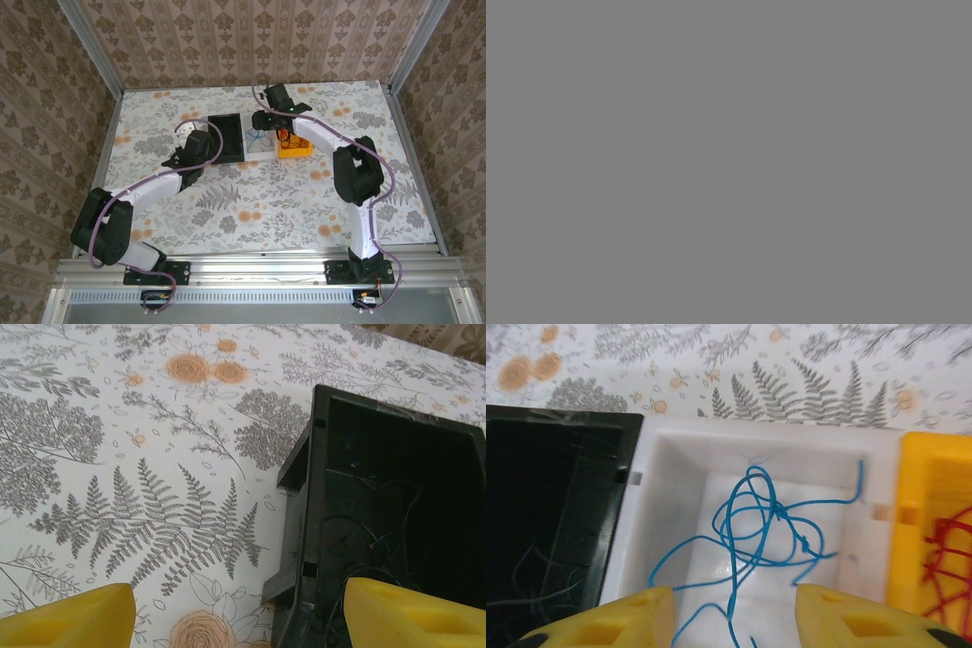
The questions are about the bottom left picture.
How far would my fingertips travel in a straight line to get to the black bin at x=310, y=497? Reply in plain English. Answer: Approximately 83 millimeters.
